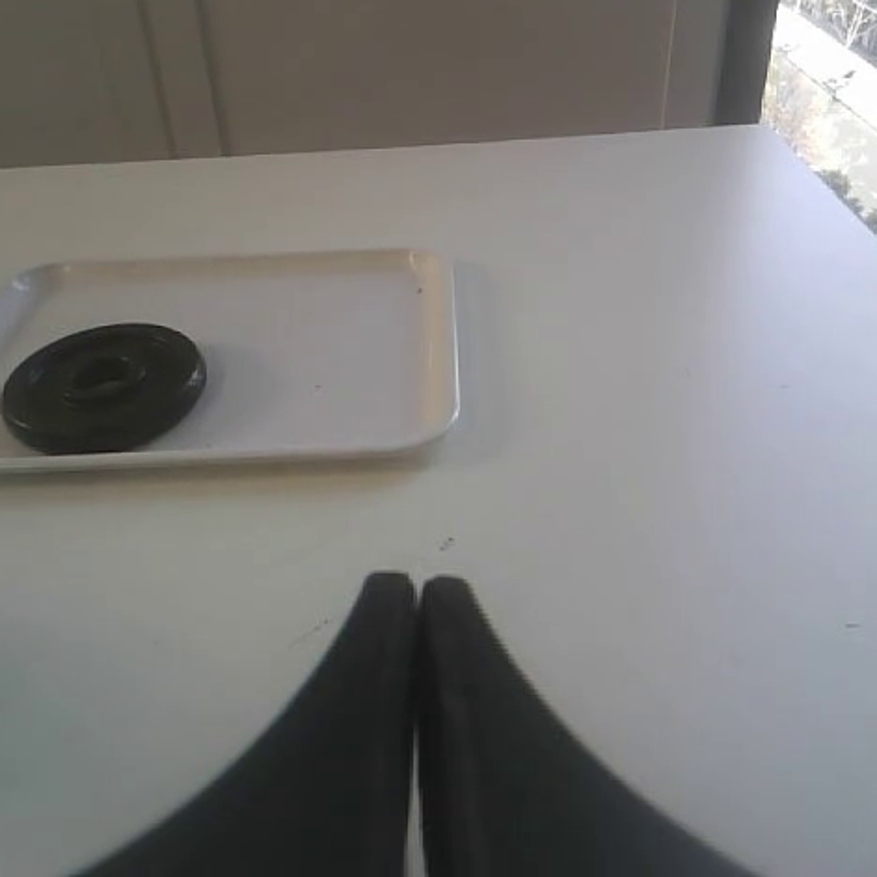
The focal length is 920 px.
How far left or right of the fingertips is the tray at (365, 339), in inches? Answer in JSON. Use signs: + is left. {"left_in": 0.9}
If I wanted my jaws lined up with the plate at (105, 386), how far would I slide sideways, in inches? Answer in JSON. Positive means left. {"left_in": 5.5}
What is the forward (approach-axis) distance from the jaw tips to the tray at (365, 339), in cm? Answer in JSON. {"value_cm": 35.4}
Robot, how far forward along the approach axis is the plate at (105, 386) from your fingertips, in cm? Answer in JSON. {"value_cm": 29.8}
